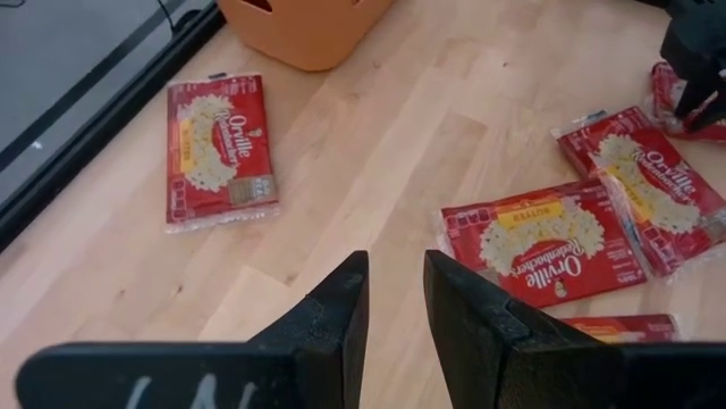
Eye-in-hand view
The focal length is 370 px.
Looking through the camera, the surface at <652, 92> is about 16.3 inches away.
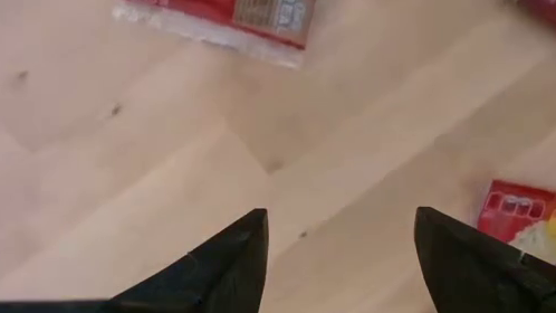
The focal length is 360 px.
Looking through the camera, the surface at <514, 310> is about 2.3 inches away.
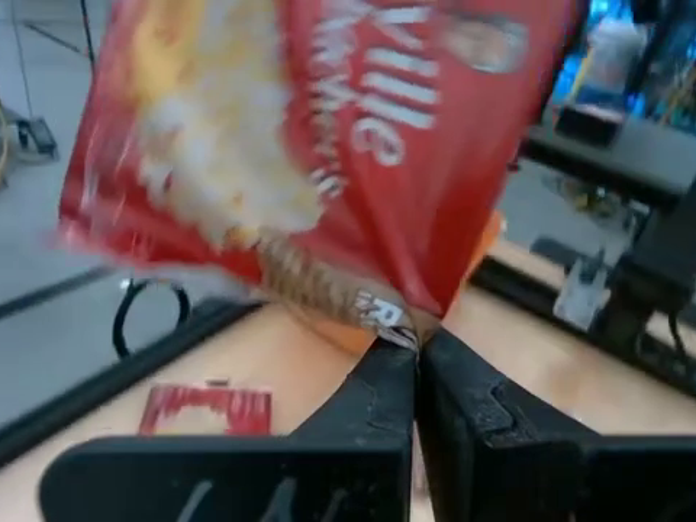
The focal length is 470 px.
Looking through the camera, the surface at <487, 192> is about 3.7 inches away.
